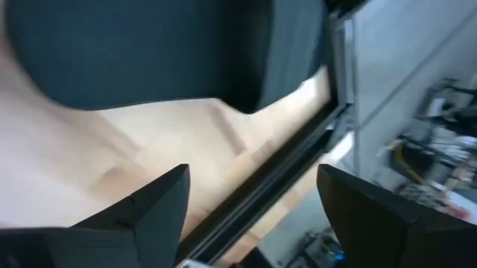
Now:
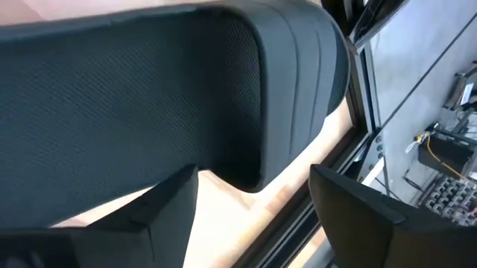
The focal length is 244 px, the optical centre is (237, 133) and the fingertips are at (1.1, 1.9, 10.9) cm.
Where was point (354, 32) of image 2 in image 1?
[335, 13]
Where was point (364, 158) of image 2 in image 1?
[335, 129]
